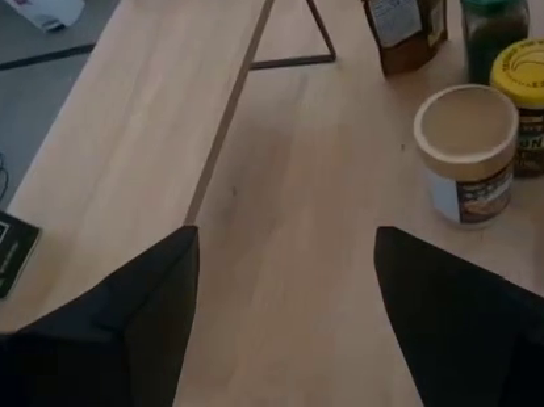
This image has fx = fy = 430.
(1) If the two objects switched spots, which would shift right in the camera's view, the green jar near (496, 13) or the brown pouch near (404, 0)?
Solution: the brown pouch
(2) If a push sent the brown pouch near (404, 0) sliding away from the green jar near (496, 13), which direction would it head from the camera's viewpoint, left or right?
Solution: left
